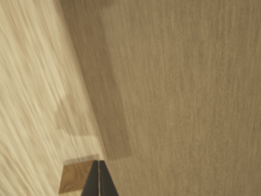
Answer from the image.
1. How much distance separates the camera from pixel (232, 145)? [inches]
57.4 inches
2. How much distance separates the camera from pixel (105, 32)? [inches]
37.3 inches
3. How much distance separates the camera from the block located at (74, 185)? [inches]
6.4 inches
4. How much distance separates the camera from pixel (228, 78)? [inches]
48.0 inches
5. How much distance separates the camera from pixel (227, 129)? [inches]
54.4 inches
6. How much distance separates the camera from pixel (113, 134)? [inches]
47.5 inches
